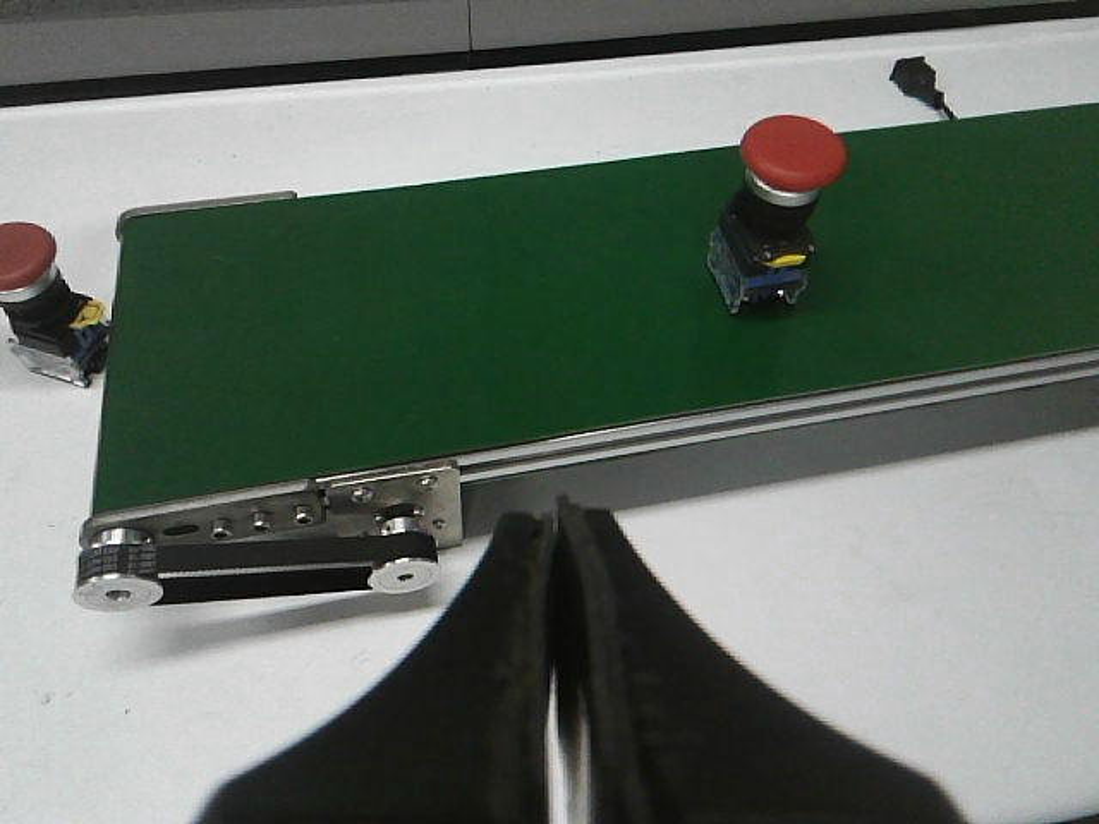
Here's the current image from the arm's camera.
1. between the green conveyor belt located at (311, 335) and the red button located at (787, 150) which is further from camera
the green conveyor belt
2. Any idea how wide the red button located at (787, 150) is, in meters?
roughly 0.035 meters
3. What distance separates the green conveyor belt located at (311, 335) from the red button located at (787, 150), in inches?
roughly 7.8 inches
